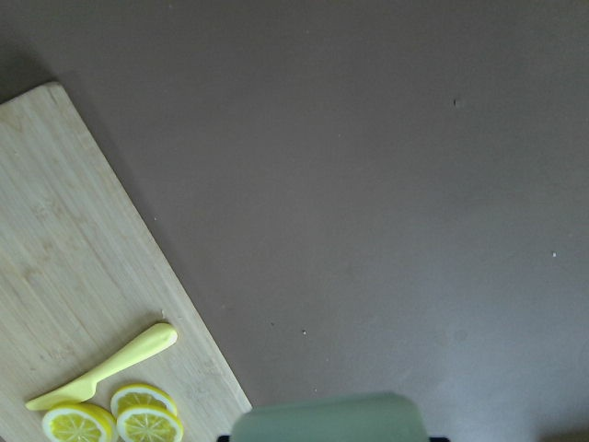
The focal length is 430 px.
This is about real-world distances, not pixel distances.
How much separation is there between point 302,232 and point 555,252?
0.19 metres

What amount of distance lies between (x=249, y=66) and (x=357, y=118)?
7.8cm

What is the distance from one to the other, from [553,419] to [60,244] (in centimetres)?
45.6

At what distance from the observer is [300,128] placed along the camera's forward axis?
290mm

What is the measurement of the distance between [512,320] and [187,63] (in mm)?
319

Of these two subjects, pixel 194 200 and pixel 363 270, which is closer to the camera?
pixel 194 200

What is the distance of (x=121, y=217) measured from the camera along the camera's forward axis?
311 millimetres

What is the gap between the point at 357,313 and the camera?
353mm

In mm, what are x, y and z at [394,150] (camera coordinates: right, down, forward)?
(68, -48, 295)

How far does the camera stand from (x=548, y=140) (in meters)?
0.29

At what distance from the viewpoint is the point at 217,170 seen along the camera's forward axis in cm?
30.5

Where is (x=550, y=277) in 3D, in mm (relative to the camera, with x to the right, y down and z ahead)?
(200, 45, 333)

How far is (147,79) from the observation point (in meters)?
0.28

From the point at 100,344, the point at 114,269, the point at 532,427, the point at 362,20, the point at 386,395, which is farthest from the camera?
the point at 532,427

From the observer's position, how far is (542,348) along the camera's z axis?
1.188 ft

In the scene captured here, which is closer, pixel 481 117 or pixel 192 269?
pixel 481 117

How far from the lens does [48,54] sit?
0.903 ft

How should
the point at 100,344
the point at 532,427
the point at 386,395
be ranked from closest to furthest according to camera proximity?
the point at 386,395 < the point at 100,344 < the point at 532,427

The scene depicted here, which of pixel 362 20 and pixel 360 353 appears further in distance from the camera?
pixel 360 353

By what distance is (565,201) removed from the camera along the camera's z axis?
1.004ft

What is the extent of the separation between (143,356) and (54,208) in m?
0.14

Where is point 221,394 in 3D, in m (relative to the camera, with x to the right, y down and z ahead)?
(-0.066, 0.154, 0.376)

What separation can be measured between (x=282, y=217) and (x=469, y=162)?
0.453ft
